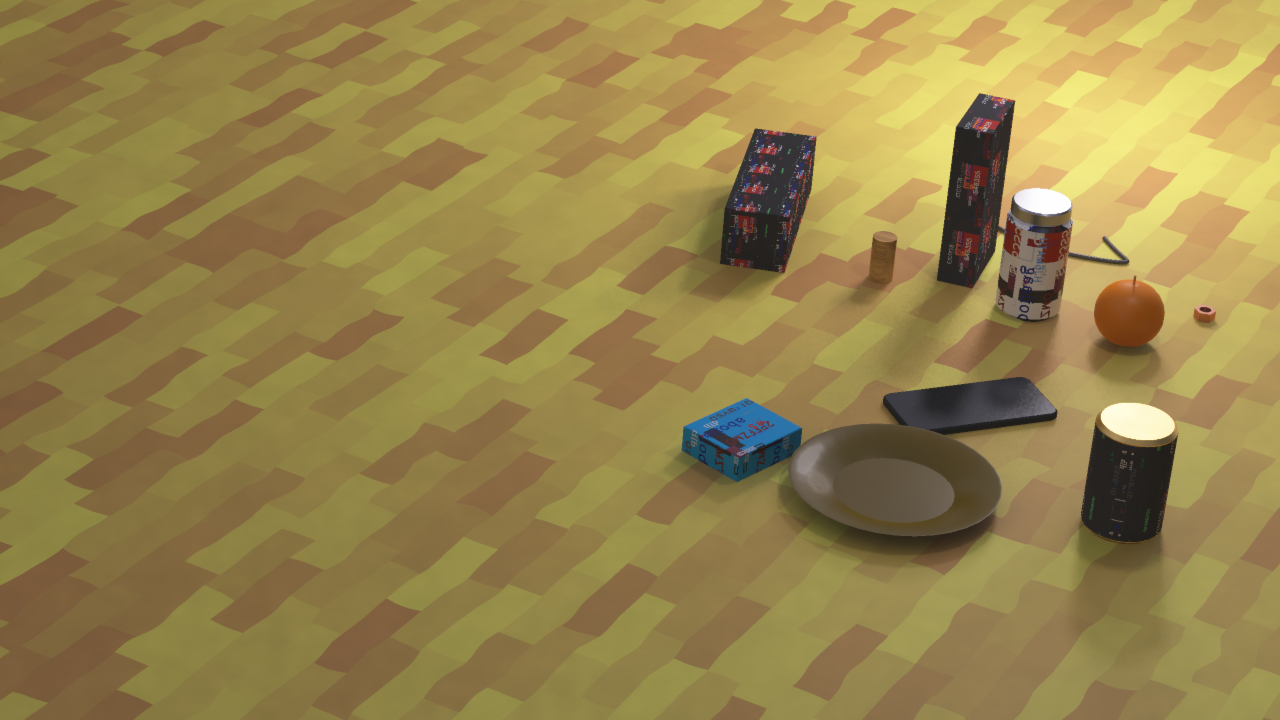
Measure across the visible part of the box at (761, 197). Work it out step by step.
Actual size ≈ 8.2 cm
Endpoints: (732, 188), (803, 211)
Apparent size = √((803 − 732)² + (211 − 188)²) = 75 px
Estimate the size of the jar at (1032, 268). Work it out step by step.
Actual size ≈ 13.5 cm
Endpoints: (1025, 320), (1044, 189)
Apparent size = √((1044 − 1025)² + (320 − 189)²) = 132 px
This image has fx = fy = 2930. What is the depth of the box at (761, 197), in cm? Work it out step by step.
Distance from the camera = focal length × actual size ÷ apparent size = 2930 × 8.2 ÷ 75 = 320.3 cm
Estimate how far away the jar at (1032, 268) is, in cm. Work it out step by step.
Distance from the camera = focal length × actual size ÷ apparent size = 2930 × 13.5 ÷ 132 = 299.7 cm
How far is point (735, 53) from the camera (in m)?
3.583
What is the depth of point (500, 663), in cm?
243.1
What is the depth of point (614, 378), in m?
2.861
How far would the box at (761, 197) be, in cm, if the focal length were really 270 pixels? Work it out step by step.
Distance from the camera = focal length × actual size ÷ apparent size = 270 × 8.2 ÷ 75 = 29.5 cm
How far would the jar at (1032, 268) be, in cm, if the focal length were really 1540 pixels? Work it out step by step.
Distance from the camera = focal length × actual size ÷ apparent size = 1540 × 13.5 ÷ 132 = 157.5 cm
